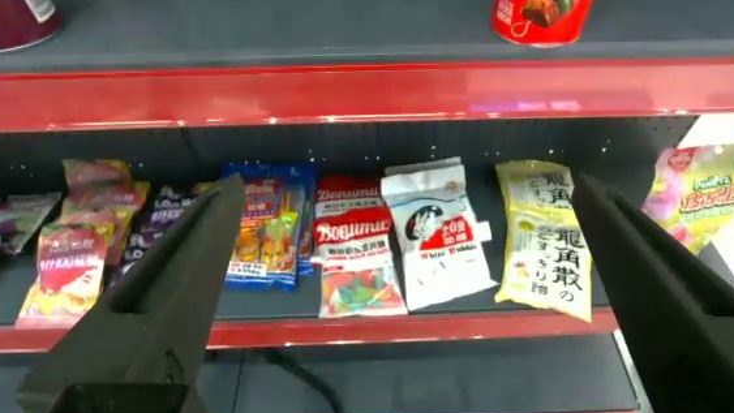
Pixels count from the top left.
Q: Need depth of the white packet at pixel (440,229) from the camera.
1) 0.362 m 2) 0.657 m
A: 2)
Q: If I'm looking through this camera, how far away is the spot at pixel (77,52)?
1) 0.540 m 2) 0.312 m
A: 2)
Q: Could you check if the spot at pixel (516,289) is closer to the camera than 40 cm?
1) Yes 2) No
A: 2)
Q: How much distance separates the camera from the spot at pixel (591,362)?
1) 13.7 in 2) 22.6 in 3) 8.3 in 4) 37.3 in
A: 4)
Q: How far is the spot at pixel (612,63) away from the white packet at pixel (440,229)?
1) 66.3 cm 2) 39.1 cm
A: 2)
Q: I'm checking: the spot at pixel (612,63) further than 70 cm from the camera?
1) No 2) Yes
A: 1)
